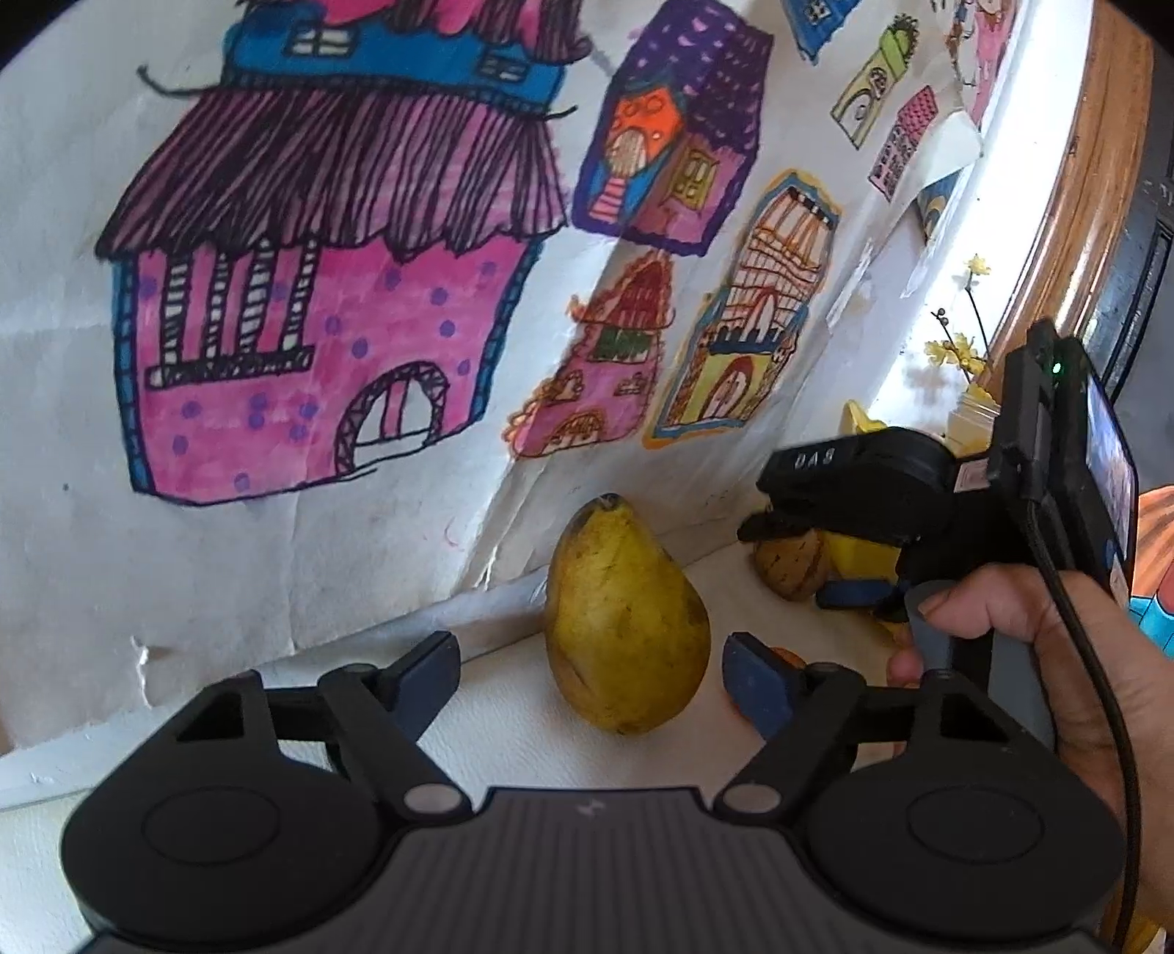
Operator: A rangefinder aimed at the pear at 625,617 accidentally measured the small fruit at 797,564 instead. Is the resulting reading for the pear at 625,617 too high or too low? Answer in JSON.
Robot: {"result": "too high"}
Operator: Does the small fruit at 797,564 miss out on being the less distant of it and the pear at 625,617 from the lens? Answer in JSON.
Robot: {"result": "yes"}
